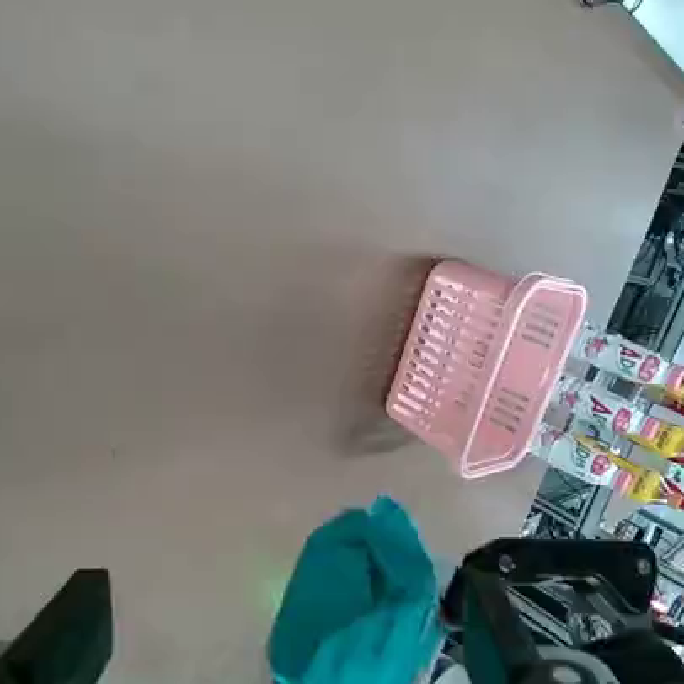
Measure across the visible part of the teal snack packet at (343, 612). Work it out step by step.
Actual size ≈ 5.2 cm
Opposite edges: (287, 588), (437, 652)
Apparent size = √((437 − 287)² + (652 − 588)²) = 163 px
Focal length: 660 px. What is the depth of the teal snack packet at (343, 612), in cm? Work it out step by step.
Distance = focal length × actual size / apparent size = 660 × 5.2 / 163 = 21.1 cm
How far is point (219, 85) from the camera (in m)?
0.545
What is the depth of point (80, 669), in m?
0.124
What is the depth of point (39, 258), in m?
0.496
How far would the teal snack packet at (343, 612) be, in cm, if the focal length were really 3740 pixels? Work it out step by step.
Distance = focal length × actual size / apparent size = 3740 × 5.2 / 163 = 119.3 cm
